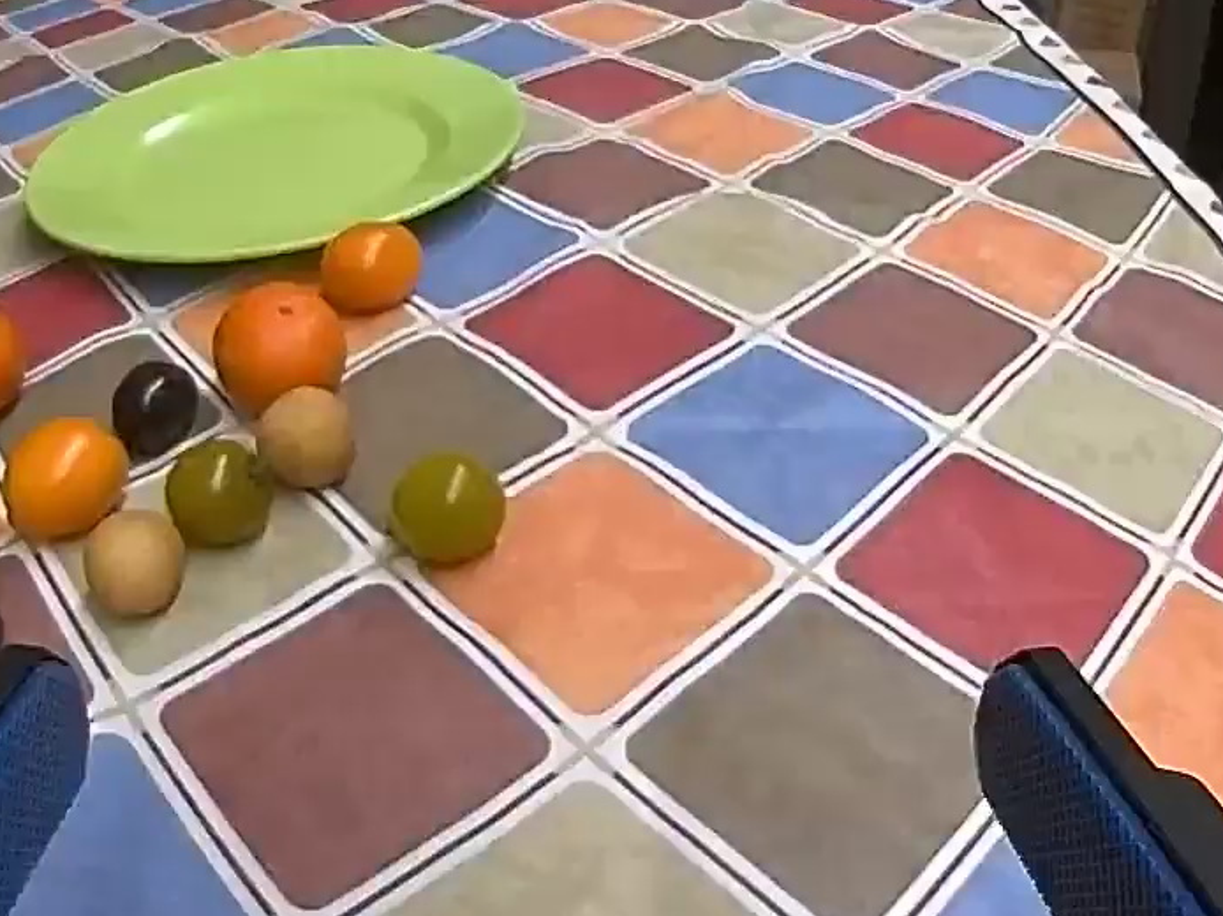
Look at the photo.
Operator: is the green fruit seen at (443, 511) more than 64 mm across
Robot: No
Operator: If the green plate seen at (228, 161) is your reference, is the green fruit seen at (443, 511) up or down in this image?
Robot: Down
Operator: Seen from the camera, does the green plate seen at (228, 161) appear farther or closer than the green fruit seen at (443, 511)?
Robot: Farther
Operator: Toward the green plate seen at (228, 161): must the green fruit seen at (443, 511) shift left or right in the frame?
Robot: Left
